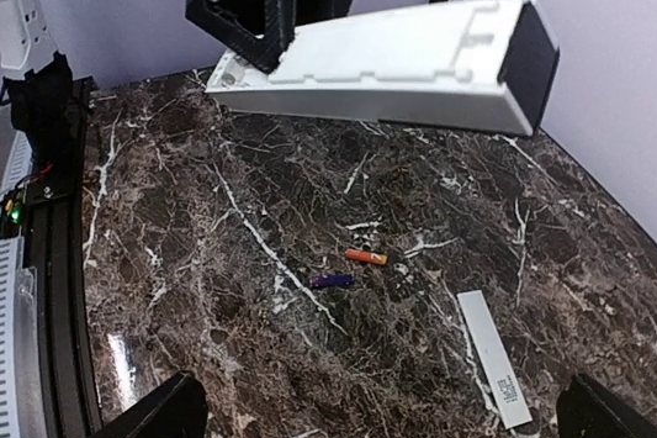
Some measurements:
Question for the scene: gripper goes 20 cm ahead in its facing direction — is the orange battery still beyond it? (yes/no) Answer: Yes.
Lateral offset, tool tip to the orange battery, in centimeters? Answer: Left 2.2 cm.
